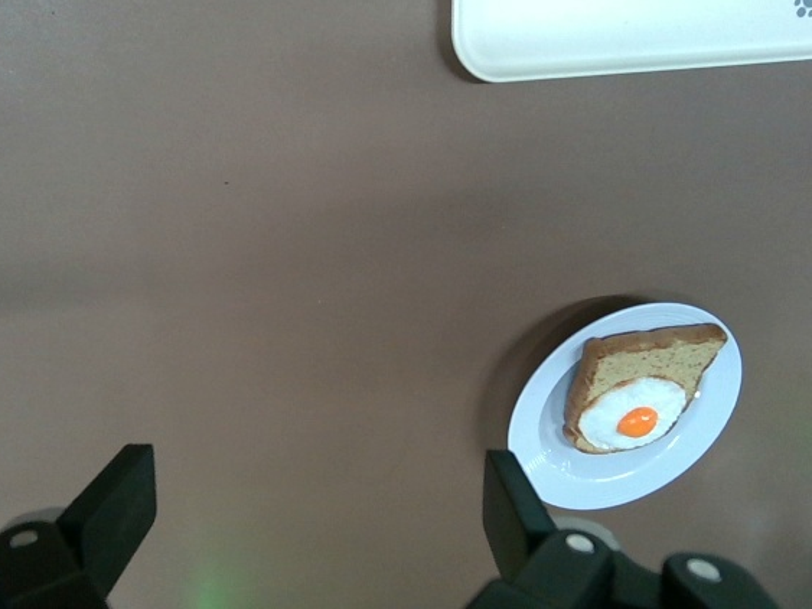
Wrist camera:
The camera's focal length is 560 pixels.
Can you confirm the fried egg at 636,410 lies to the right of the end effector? Yes
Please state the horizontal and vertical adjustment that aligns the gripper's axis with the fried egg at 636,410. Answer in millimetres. right: 248, down: 84
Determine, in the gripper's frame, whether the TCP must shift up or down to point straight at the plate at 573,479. down
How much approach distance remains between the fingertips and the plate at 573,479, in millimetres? 337
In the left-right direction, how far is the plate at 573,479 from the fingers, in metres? right: 0.211
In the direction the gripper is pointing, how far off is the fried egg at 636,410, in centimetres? 30.0
